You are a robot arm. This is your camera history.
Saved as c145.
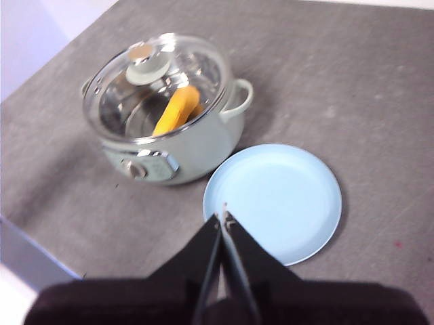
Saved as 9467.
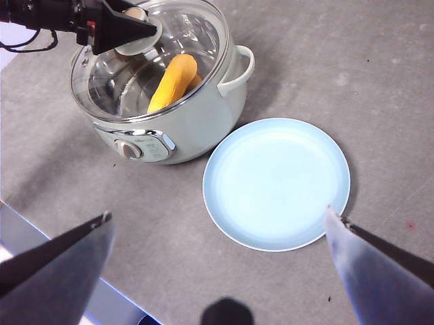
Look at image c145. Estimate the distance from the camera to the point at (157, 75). About 44.2 cm.
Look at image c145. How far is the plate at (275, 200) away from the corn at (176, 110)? About 21.0 cm.
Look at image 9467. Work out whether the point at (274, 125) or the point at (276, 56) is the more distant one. The point at (276, 56).
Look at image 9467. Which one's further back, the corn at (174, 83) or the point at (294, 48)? The point at (294, 48).
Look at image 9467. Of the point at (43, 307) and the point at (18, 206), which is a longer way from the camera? The point at (18, 206).
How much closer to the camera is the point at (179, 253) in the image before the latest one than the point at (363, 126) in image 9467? 35.1 cm.
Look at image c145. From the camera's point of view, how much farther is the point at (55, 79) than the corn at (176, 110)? About 30.0 cm.
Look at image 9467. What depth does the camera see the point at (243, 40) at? About 59.2 cm.
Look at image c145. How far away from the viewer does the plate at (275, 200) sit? About 46.3 cm.
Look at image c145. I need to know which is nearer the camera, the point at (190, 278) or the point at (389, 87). The point at (190, 278).
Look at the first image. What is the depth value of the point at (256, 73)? About 63.6 cm.
